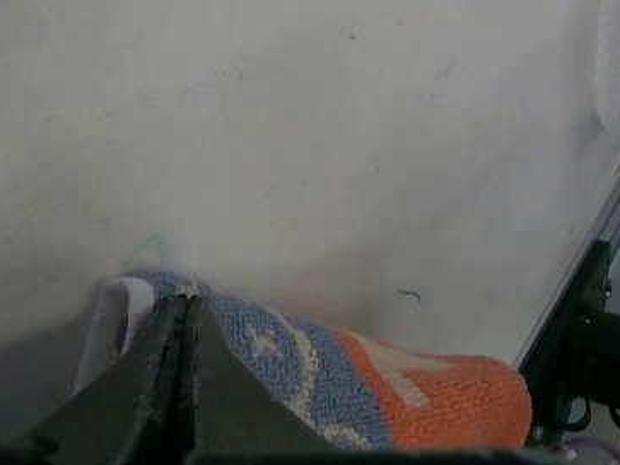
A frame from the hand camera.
please estimate depth for the point at (395,101)
No need to be exact. -> 0.23 m
depth of the point at (557,358)
No need to be exact. -> 0.46 m
What depth would a depth sensor at the camera report for the point at (361,164)? No need to be exact. -> 0.22 m
What's the depth of the point at (569,416) in this frame? No need to be exact. -> 0.51 m
How far off is the point at (422,257) from whoever took this picture? No need to be exact. -> 0.28 m
